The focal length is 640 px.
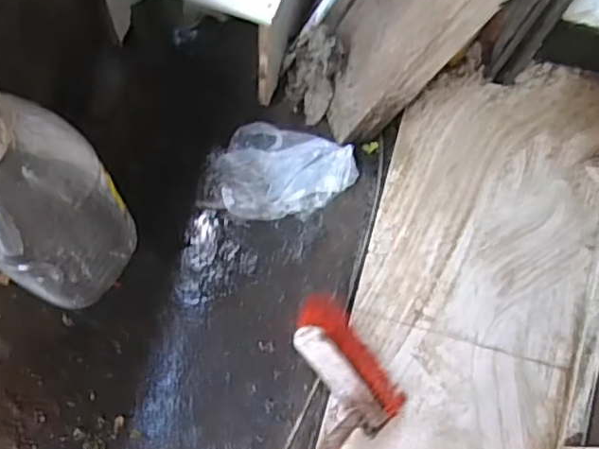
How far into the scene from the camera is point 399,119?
1241 millimetres

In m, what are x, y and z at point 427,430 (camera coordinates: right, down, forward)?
(0.216, 0.354, 1.060)

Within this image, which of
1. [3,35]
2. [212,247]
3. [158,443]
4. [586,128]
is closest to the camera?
[3,35]

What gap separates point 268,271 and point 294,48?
16.02 inches

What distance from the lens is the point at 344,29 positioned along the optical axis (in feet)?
3.809

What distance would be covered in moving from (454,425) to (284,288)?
1.244 ft

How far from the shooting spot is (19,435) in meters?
1.033

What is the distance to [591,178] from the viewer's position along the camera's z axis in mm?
1248

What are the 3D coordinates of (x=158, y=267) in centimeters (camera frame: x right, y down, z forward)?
(-26.2, 8.2, 115.7)

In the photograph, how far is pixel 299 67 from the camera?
3.932ft

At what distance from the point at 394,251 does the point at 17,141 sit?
0.656 m

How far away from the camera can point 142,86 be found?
4.116 ft

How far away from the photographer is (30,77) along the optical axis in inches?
38.04

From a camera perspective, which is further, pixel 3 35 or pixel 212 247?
pixel 212 247

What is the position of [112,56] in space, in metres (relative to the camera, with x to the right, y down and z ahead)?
(-0.355, -0.306, 1.237)

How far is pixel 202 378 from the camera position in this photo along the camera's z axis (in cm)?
107.8

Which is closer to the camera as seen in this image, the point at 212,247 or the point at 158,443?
the point at 158,443

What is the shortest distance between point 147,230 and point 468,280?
595mm

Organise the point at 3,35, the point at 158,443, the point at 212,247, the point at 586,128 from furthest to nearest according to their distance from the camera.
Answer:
the point at 586,128 > the point at 212,247 > the point at 158,443 > the point at 3,35

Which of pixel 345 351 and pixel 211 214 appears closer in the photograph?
pixel 345 351

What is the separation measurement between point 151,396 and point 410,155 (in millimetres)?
644

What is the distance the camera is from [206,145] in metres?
1.278

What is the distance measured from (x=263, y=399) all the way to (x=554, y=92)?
800 millimetres
